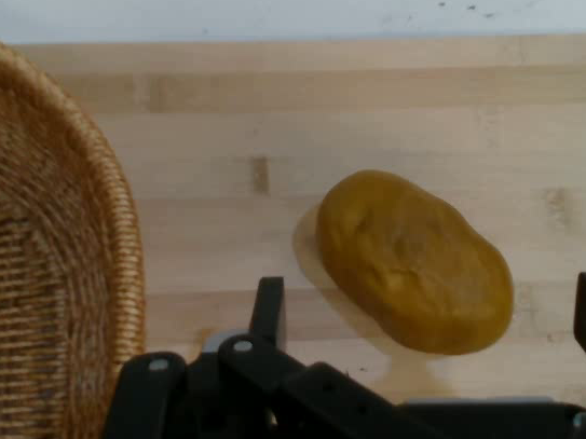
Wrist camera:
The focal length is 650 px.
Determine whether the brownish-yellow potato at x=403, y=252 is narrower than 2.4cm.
no
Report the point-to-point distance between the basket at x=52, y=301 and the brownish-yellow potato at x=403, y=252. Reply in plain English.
Straight line: 16cm.
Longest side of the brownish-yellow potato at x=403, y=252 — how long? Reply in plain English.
around 9cm
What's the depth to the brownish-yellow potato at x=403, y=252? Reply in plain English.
That's 26cm.
